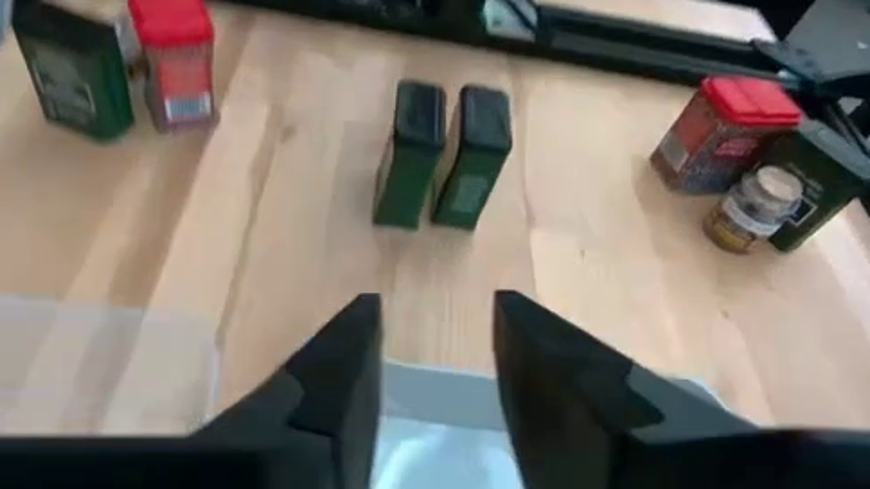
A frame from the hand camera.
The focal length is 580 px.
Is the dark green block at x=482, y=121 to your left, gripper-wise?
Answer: nope
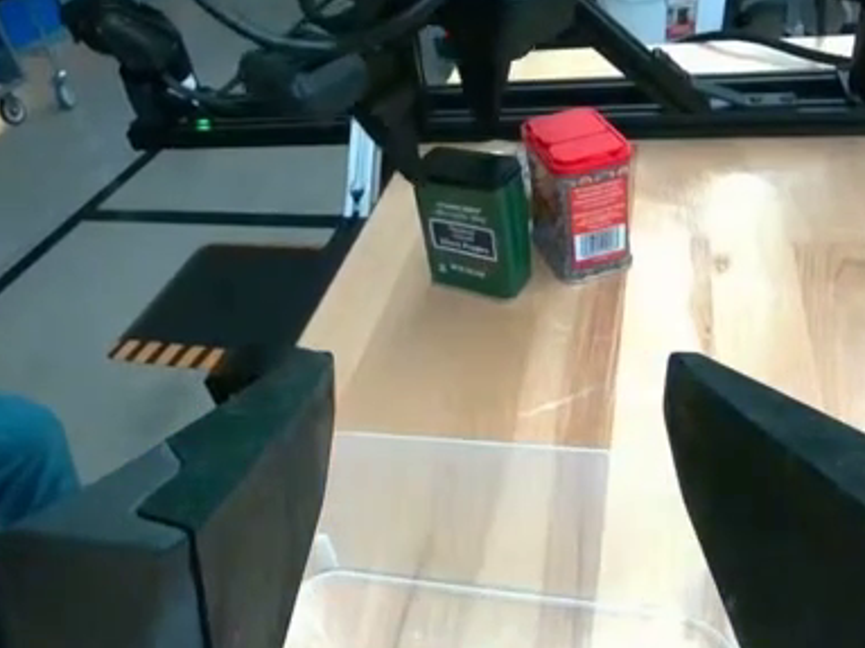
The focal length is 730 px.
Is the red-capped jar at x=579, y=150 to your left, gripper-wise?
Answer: nope
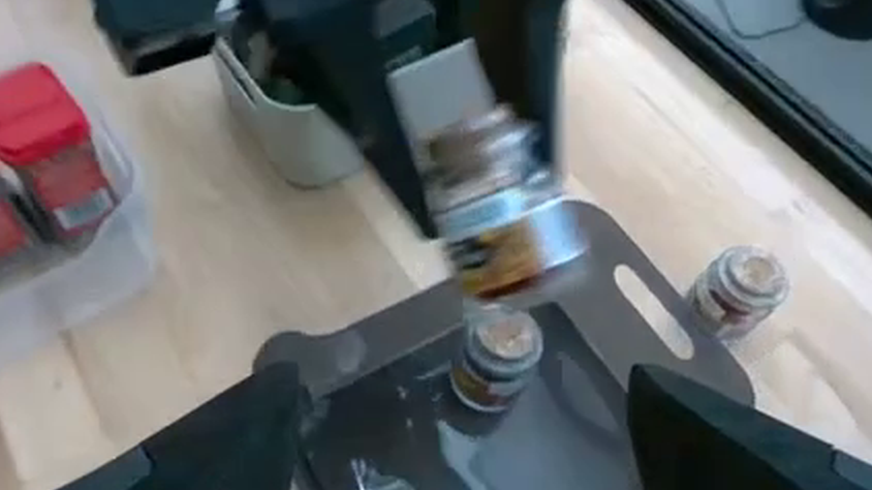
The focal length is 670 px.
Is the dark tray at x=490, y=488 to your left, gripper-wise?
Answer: nope
